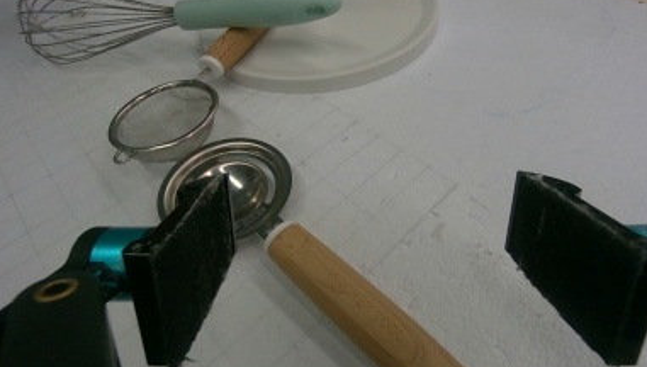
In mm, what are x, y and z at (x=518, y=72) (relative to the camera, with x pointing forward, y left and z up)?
(259, -140, 80)

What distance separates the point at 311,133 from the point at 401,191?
73mm

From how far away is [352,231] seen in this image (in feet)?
0.63

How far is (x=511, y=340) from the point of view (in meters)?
0.15

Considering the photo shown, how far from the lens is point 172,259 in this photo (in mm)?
69

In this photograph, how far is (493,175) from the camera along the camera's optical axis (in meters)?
0.20

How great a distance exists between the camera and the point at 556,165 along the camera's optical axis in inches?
8.03

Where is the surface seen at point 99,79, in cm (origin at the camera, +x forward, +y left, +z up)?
(31.0, 18.7, 8.7)

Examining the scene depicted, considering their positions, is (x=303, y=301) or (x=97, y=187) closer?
(x=303, y=301)

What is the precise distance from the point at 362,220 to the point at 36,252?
18.0cm

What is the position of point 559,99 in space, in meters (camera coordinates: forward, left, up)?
(0.237, -0.155, 0.055)

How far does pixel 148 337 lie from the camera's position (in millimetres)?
67

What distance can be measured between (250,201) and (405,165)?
9.1 centimetres

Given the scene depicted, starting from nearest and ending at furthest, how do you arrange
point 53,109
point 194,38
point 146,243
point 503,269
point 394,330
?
point 146,243
point 394,330
point 503,269
point 53,109
point 194,38

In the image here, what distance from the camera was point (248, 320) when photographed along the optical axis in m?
0.17

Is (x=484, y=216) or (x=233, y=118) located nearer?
(x=484, y=216)

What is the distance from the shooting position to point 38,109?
291 millimetres

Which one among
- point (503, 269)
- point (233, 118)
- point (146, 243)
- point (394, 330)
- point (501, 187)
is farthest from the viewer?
point (233, 118)

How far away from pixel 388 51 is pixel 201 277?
235 mm

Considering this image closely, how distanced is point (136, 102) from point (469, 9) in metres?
0.28

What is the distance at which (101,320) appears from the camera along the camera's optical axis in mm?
53

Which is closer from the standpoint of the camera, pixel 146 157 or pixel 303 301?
pixel 303 301

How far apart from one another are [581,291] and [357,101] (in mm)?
201
